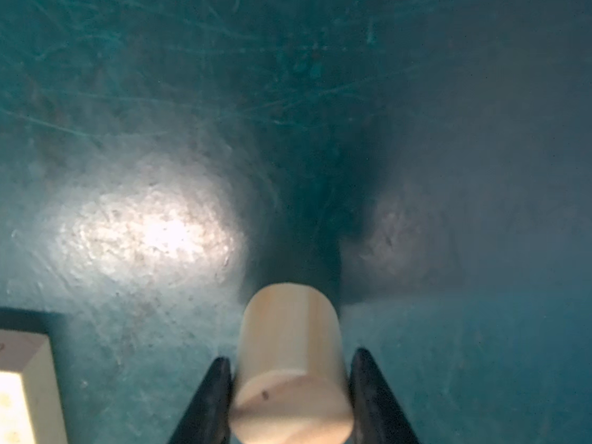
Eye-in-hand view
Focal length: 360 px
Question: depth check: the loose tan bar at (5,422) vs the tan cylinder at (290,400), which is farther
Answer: The loose tan bar.

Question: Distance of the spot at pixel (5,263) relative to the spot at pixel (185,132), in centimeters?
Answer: 7.2 cm.

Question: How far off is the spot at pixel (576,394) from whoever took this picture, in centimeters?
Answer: 13.3 cm.

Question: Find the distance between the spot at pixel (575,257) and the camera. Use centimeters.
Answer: 10.8 cm.

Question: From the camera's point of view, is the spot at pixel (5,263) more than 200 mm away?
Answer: Nope.

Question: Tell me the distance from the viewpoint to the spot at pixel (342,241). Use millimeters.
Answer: 105 mm.

